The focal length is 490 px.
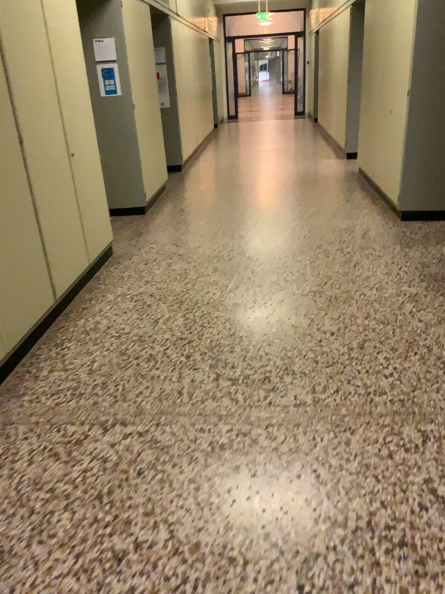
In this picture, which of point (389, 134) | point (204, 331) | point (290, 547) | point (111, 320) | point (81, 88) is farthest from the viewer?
point (389, 134)

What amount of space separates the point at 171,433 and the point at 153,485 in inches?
11.7

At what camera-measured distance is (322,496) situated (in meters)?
1.79

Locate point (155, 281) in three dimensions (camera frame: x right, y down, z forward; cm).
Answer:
(-51, -7, 378)

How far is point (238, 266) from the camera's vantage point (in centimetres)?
394

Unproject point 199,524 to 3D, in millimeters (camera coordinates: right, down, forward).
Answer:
(-77, 813, 1709)

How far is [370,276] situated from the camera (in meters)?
3.60

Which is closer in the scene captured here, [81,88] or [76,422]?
[76,422]

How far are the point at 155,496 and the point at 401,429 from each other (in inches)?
41.7

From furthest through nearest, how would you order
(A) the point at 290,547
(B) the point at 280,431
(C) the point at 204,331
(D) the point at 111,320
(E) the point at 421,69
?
1. (E) the point at 421,69
2. (D) the point at 111,320
3. (C) the point at 204,331
4. (B) the point at 280,431
5. (A) the point at 290,547

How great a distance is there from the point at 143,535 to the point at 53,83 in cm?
277

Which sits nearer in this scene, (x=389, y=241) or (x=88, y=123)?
(x=88, y=123)

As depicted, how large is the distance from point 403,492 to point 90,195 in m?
2.99

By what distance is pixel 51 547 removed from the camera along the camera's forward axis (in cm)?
165

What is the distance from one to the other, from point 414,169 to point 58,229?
319 centimetres

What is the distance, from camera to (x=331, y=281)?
11.7 ft

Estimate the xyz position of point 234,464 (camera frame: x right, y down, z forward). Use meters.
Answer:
(0.05, 0.69, 1.97)

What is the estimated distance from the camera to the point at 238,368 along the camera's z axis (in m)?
2.61

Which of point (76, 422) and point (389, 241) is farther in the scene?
point (389, 241)

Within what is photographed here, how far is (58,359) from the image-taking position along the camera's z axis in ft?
9.08

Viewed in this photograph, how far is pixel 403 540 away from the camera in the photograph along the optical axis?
1608 millimetres

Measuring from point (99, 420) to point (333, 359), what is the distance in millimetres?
1240

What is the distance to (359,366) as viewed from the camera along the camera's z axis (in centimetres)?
256
